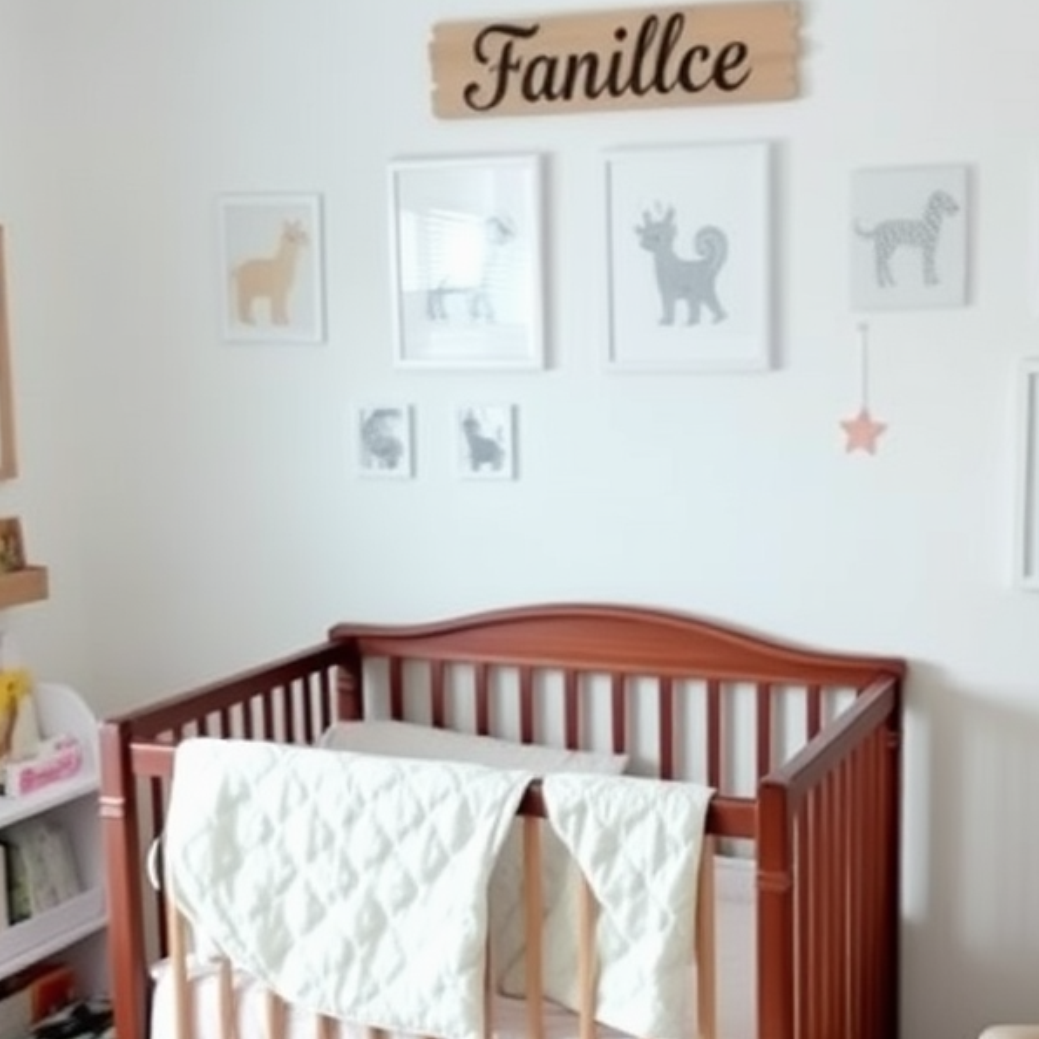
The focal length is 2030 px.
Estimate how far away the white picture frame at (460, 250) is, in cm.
353.9
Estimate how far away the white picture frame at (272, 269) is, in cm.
368.0
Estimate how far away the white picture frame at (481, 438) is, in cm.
359.0
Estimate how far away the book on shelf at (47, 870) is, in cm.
348.2
